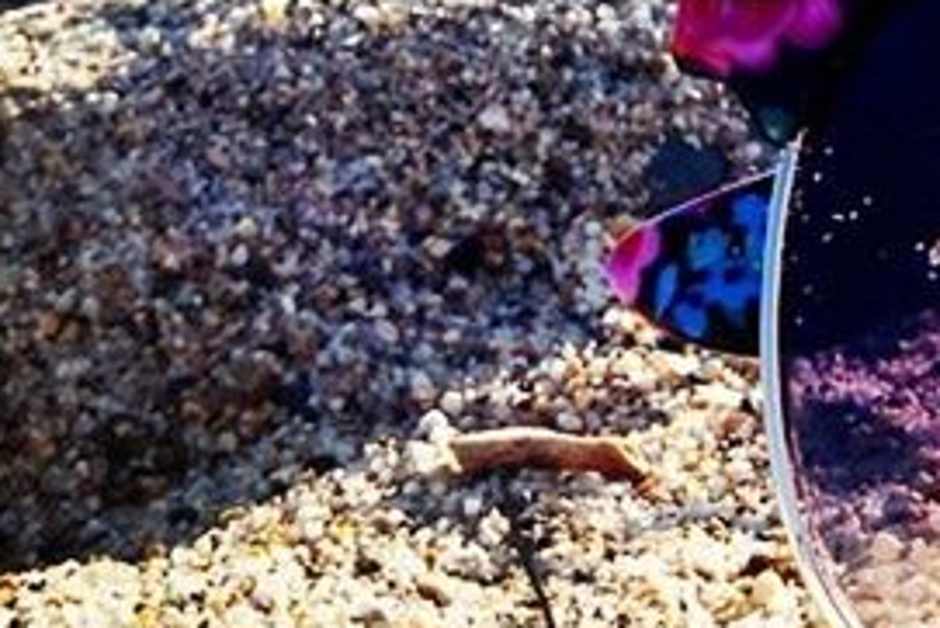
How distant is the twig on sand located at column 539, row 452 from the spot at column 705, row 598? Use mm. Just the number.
18
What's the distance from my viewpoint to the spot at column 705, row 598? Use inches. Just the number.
7.8
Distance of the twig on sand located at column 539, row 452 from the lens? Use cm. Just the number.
20.9
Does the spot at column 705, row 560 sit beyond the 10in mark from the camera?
no
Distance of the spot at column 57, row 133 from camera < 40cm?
yes
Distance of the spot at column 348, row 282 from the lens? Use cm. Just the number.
22.4
